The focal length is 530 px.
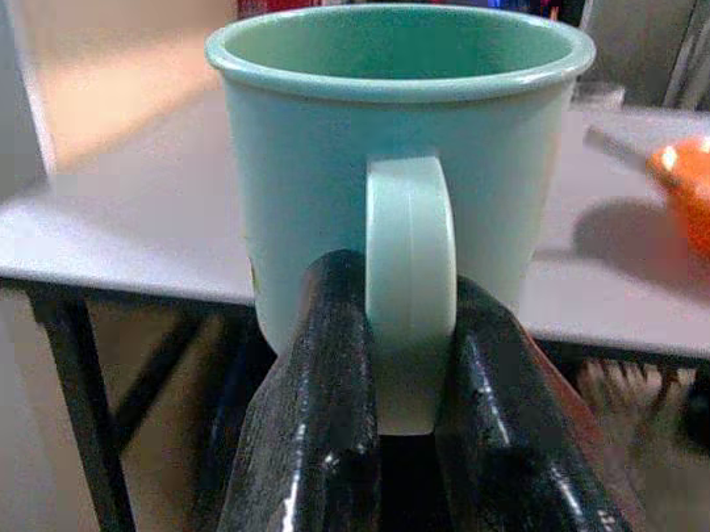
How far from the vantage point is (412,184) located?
0.261ft

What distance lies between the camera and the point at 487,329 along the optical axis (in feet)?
0.23

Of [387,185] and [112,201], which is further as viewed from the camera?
[112,201]

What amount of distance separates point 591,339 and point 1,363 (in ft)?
2.02

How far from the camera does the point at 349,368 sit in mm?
63

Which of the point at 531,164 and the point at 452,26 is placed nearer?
the point at 531,164

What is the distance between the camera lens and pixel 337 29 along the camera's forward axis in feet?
0.48

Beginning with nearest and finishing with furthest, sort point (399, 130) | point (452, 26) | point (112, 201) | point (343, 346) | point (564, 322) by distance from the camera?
point (343, 346)
point (399, 130)
point (452, 26)
point (564, 322)
point (112, 201)

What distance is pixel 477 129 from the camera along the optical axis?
89 mm

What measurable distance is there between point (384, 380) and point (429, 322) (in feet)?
0.03

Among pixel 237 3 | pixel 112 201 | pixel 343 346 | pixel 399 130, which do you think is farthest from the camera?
pixel 237 3

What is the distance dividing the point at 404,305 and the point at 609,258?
0.38 m

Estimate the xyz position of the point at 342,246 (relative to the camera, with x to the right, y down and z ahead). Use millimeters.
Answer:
(-2, -4, 104)

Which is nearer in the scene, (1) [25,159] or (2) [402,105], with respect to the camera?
(2) [402,105]

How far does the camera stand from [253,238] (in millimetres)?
125

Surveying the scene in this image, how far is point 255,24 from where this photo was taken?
127 mm

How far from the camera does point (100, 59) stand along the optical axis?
1.808 ft

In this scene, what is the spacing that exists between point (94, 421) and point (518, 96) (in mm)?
492

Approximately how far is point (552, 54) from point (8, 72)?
479 mm

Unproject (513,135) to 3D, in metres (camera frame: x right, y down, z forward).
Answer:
(0.028, -0.023, 0.094)

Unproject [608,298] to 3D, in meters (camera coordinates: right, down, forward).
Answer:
(0.164, 0.021, 0.347)

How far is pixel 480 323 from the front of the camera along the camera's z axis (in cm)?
7.2
